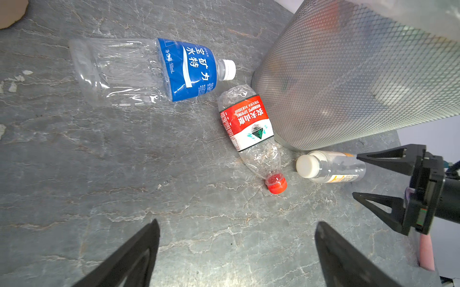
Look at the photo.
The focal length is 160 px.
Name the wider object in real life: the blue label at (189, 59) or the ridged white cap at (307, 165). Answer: The blue label
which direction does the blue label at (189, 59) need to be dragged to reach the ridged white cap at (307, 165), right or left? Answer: Right
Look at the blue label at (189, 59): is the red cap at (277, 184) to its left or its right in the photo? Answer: Right
